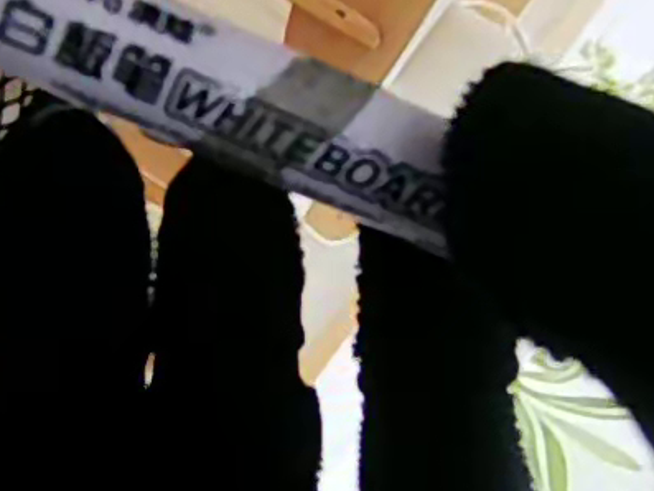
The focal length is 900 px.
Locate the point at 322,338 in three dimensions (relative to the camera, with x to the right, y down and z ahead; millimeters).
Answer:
(-3, 37, 369)

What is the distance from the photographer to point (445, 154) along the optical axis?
0.271 feet

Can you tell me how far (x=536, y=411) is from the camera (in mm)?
340

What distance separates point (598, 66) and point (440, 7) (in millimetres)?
61

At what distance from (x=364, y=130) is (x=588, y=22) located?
0.888ft

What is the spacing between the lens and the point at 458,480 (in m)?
0.102

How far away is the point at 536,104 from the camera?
0.079m

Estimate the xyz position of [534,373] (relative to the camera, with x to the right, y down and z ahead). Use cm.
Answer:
(7.5, 4.6, 33.9)

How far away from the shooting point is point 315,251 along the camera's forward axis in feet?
1.210

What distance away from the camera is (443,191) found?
0.272 ft

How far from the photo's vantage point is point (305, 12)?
361 millimetres

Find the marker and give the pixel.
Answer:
(140, 70)

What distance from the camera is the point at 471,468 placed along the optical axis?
0.103m
